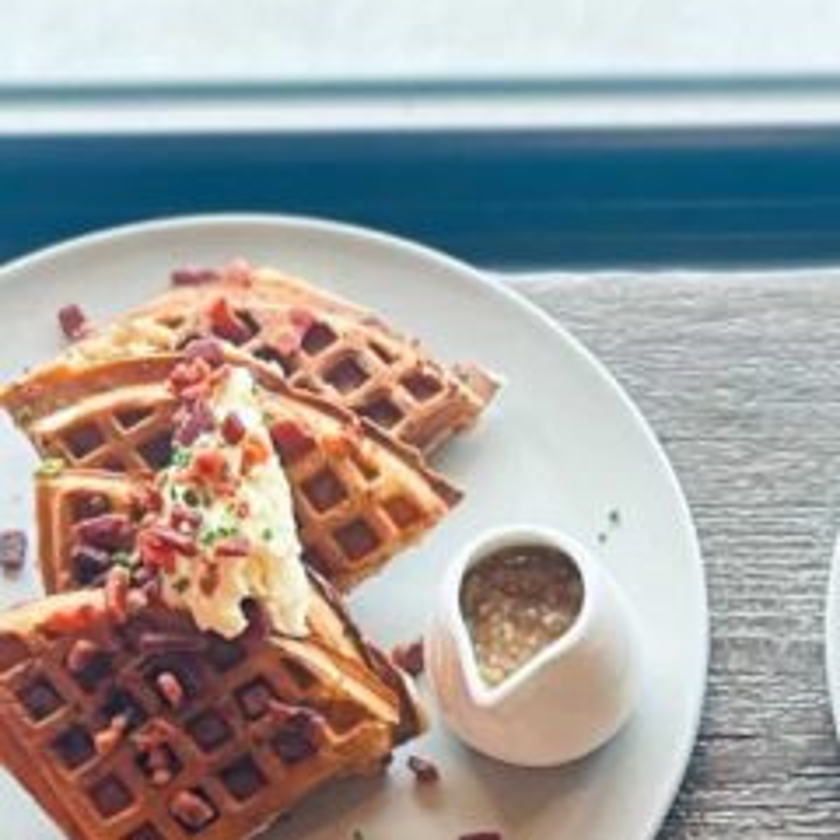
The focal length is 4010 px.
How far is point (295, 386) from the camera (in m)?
1.189
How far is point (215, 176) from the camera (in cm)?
143.1
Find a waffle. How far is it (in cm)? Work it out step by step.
Location: (309, 446)
Edge pixels: (29, 418), (449, 509)
Apparent size = √((449 - 29)² + (509 - 418)²) = 430 px
Physical size ≈ 12.6 cm
Depth = focal length × physical size / apparent size = 4010 × 12.6 / 430 = 117.5 cm
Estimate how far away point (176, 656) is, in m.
1.159
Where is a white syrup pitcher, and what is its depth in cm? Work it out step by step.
Location: (547, 673)
Edge pixels: (498, 530), (561, 761)
Apparent size = √((561 - 498)² + (761 - 530)²) = 239 px
Physical size ≈ 6.8 cm
Depth = focal length × physical size / apparent size = 4010 × 6.8 / 239 = 114.1 cm
